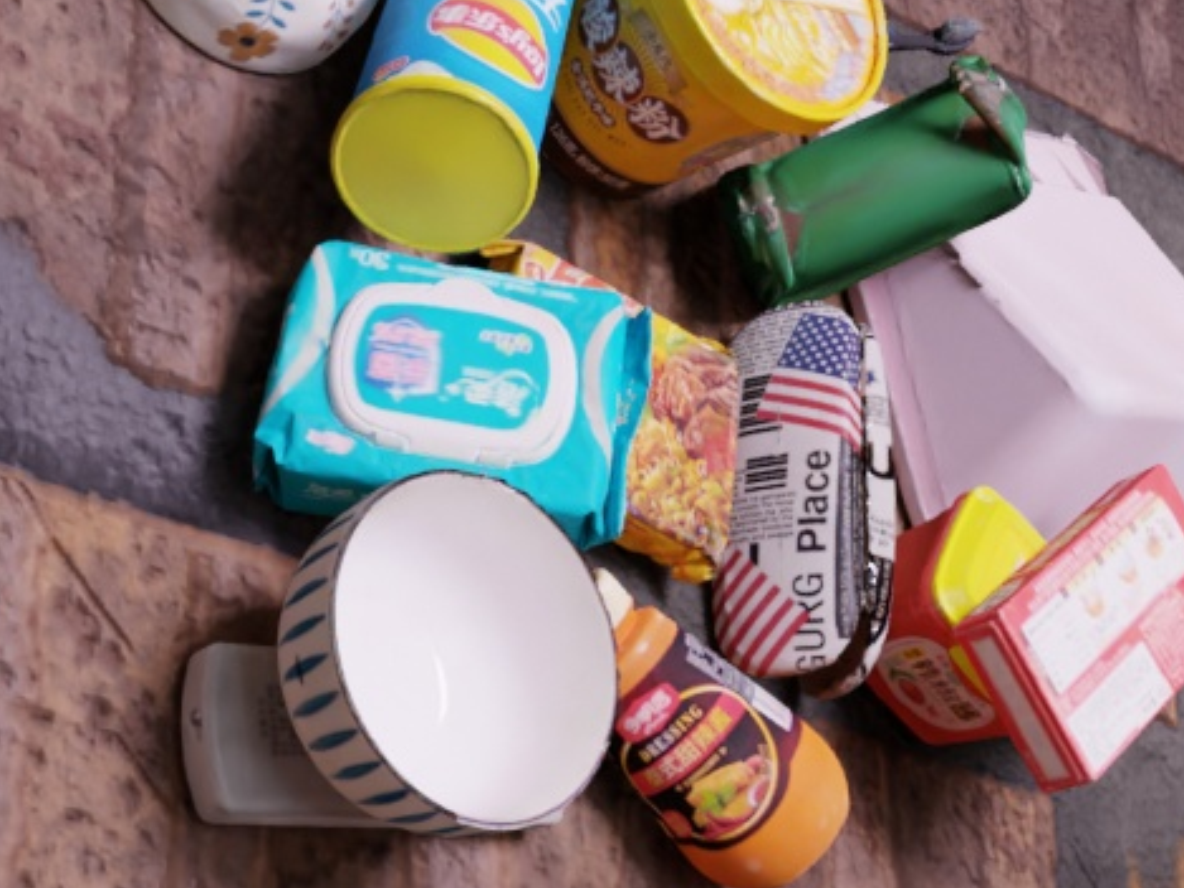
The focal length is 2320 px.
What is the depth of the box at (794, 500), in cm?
93.1
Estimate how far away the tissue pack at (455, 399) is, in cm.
80.6
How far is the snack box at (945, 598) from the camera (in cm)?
95.6
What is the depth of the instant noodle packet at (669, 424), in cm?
89.2
